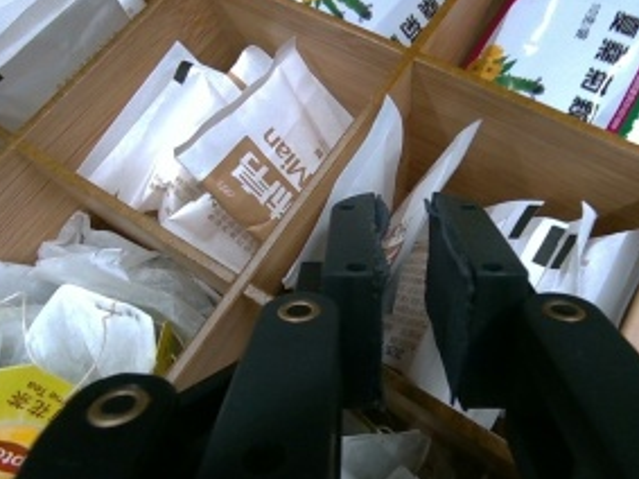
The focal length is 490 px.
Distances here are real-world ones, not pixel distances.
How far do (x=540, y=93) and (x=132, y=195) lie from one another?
0.12m

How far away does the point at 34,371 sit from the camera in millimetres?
106

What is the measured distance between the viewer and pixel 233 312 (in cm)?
10.0

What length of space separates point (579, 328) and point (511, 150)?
0.07 metres

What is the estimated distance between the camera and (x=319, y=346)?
2.48 inches

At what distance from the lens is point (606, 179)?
10.7cm

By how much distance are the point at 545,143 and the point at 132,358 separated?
10.7 centimetres

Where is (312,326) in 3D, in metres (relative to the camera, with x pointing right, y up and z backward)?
(-0.001, -0.012, -0.067)

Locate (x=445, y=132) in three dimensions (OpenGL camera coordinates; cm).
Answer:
(3.4, 2.9, -12.8)

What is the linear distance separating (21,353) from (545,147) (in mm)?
127

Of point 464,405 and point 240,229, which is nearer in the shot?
point 464,405

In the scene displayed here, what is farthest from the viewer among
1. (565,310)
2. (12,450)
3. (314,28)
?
(314,28)

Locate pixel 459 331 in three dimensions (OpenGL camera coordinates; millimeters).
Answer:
(22, -14, -75)

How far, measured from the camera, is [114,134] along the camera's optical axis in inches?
5.55

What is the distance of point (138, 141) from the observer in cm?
14.0

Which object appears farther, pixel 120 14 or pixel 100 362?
pixel 120 14

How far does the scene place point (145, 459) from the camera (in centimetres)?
5.0

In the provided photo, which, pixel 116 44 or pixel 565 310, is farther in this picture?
pixel 116 44

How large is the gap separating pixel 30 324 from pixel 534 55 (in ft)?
0.47

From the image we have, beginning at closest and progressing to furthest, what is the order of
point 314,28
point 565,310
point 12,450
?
1. point 565,310
2. point 12,450
3. point 314,28

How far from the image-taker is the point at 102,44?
14.4cm

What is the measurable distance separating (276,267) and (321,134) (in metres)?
0.06

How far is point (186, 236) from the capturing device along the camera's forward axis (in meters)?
0.13
